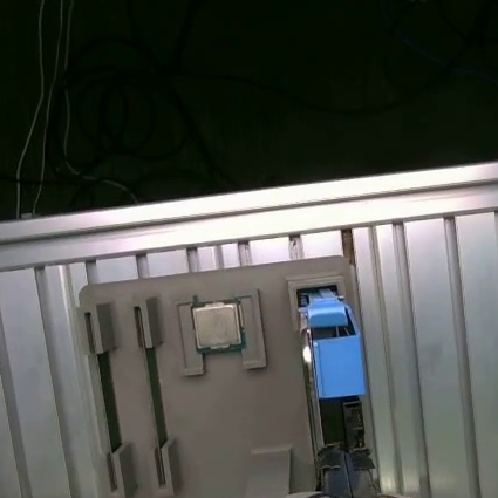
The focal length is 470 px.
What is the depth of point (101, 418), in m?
0.35
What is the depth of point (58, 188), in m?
1.15
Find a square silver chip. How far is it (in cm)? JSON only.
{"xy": [217, 319], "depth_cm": 33.8}
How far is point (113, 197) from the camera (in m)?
1.15
